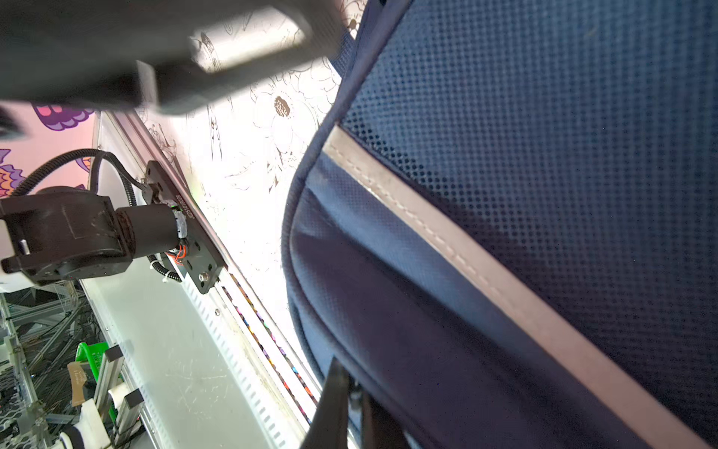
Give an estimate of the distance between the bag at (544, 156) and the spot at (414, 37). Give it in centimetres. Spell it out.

five centimetres

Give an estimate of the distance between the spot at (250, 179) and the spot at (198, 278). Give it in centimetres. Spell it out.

seventeen centimetres

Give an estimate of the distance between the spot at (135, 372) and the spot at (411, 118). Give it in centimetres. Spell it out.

seventy-nine centimetres

